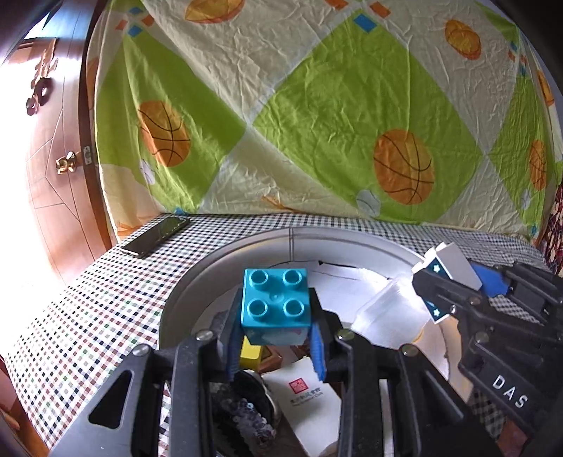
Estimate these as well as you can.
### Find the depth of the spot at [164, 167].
Roughly 41.7 centimeters

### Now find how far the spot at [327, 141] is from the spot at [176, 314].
Roughly 37.2 centimeters

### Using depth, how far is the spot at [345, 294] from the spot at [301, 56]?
Roughly 40.4 centimeters

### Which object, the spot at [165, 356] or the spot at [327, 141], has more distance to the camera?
The spot at [327, 141]

